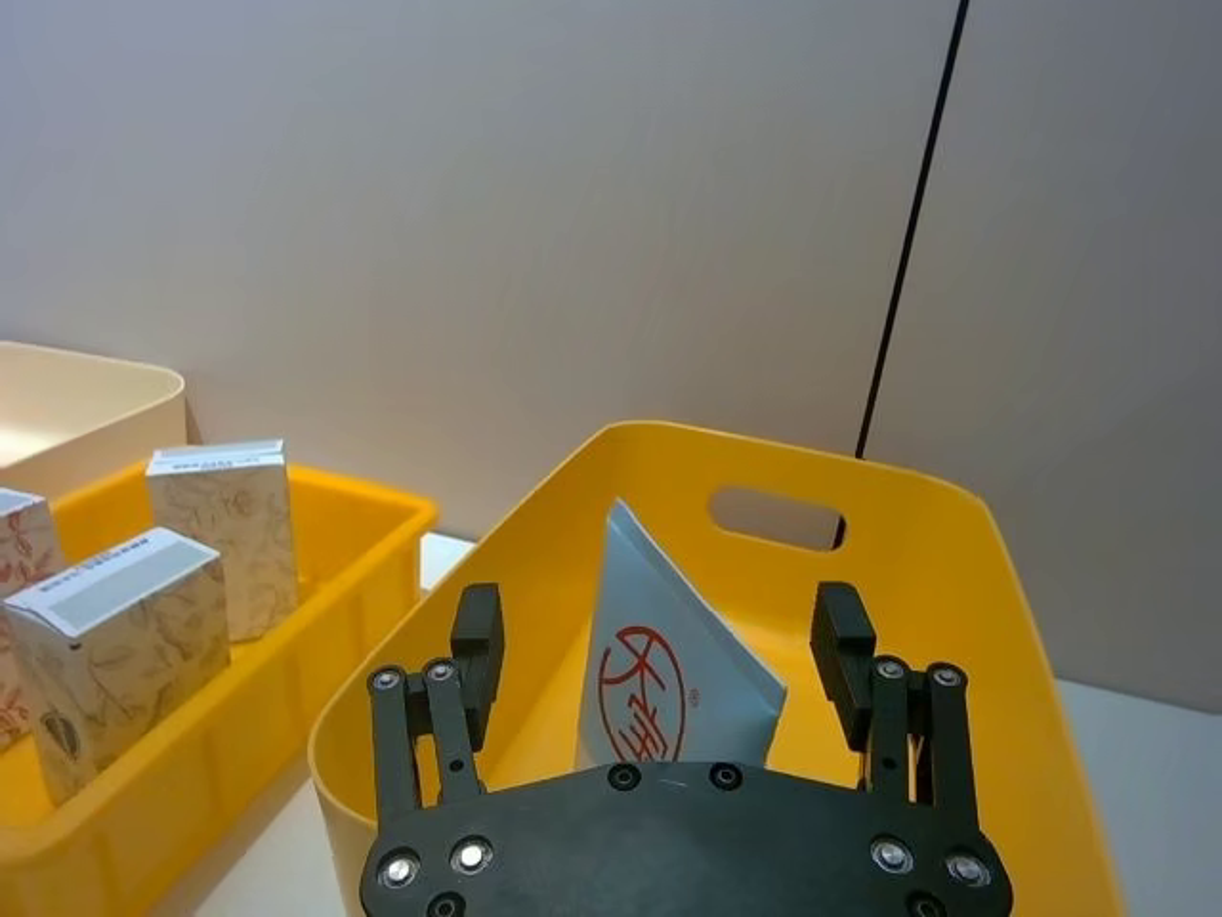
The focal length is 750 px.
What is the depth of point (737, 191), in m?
0.389
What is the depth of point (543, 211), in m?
0.420
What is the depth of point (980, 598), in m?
0.329
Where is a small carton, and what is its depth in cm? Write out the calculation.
Position in the image: (222, 495)
Edge pixels: (214, 446), (231, 639)
Span in the image = sqrt((231 - 214)**2 + (639 - 446)**2) = 194 px
Actual span ~ 10.2 cm
Distance = focal length * actual span / span in the image = 750 * 10.2 / 194 = 39.4 cm
